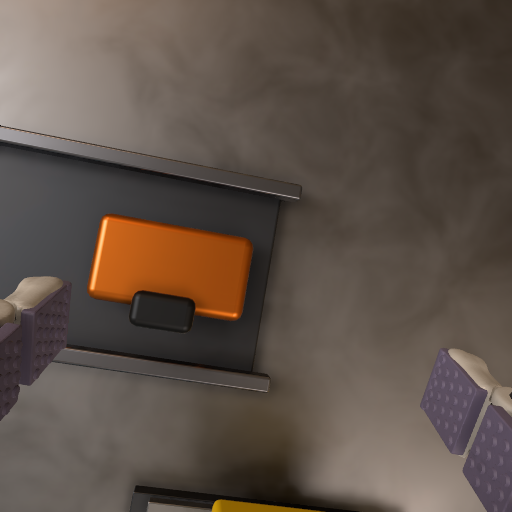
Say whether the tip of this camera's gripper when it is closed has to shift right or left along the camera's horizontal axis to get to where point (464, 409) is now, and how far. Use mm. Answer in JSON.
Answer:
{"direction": "right", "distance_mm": 59}

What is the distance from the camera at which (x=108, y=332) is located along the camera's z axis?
0.924 feet

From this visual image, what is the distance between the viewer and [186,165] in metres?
0.279

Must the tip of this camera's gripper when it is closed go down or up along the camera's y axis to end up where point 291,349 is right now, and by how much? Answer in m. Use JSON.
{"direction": "down", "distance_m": 0.033}

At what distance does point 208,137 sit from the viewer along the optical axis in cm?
30.4

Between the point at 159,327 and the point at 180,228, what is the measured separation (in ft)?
0.189

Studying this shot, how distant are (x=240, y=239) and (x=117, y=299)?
0.077 metres

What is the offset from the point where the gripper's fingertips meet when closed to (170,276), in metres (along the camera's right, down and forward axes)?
(-0.048, -0.017, 0.115)

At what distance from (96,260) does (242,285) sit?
8.3cm

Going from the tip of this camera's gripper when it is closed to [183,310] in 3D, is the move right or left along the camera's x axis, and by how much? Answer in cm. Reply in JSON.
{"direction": "left", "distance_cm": 3.9}

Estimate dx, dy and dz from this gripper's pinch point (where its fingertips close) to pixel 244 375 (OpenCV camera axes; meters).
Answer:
(-0.006, 0.043, 0.130)

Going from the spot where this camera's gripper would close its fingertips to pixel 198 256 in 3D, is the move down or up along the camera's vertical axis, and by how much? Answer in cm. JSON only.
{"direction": "up", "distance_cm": 2.8}

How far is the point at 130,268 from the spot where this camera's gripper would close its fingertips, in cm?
13.4

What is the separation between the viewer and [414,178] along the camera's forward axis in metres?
0.320

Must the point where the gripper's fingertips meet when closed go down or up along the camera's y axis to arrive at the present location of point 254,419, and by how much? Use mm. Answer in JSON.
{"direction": "down", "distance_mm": 77}

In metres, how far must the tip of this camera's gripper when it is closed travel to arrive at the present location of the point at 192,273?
0.123

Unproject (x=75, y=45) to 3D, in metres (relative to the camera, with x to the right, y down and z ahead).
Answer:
(-0.116, -0.135, 0.296)

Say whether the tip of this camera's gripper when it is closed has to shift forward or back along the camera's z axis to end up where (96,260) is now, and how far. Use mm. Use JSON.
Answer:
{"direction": "forward", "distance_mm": 111}

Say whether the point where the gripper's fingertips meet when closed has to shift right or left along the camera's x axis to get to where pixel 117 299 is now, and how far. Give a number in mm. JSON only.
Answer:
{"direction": "left", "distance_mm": 77}

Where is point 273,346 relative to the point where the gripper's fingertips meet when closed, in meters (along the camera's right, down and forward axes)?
(0.012, 0.031, 0.155)
